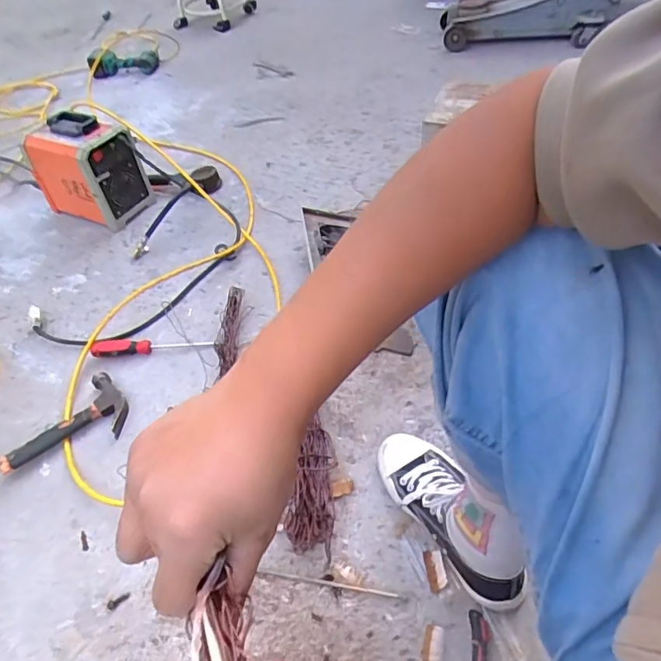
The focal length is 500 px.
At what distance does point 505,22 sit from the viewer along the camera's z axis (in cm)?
154.2

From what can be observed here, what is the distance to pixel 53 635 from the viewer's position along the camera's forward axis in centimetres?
61.8

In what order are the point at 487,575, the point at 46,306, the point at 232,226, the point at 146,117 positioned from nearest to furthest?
the point at 487,575, the point at 46,306, the point at 232,226, the point at 146,117

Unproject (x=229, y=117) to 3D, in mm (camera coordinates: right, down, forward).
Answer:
(-308, -646, 1530)

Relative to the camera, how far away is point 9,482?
0.758 m

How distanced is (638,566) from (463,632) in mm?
352

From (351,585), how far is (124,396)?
47.2cm

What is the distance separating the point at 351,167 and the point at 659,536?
43.94 inches

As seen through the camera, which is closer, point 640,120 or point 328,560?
point 640,120

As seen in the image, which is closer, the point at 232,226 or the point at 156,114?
the point at 232,226

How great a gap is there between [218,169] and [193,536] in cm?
115.0

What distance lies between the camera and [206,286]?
1026mm

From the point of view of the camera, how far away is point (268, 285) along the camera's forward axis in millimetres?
1020

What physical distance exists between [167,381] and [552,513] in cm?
68.7

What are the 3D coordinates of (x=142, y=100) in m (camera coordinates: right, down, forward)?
(-0.562, -0.687, 1.507)

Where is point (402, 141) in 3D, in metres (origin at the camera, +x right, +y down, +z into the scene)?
(0.192, -0.504, 1.347)

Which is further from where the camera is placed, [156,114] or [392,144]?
[156,114]

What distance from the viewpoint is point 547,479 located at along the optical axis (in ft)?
1.092

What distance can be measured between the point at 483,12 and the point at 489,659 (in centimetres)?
170.0

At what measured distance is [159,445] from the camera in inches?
10.10

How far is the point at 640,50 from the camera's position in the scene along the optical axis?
0.684 ft

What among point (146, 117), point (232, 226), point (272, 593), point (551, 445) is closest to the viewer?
point (551, 445)

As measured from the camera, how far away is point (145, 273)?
1057mm
